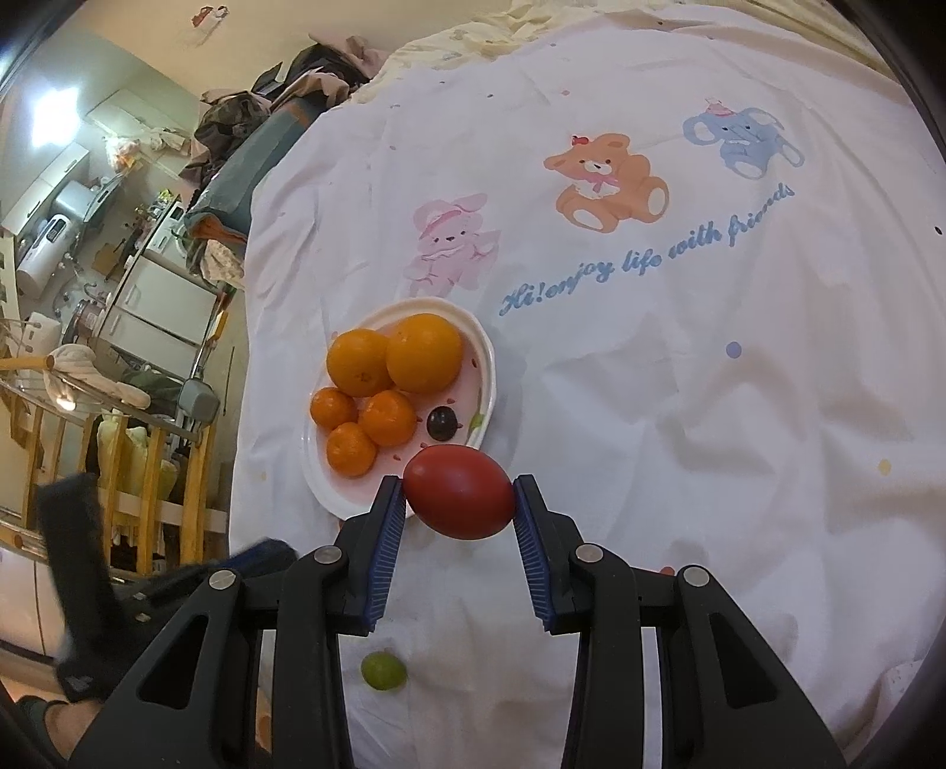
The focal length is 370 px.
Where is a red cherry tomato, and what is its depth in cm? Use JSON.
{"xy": [454, 487], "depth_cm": 10.8}
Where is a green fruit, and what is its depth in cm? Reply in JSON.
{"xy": [382, 671], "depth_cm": 19.1}
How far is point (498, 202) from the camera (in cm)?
32.8
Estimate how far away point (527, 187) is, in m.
0.313
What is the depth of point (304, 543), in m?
0.295
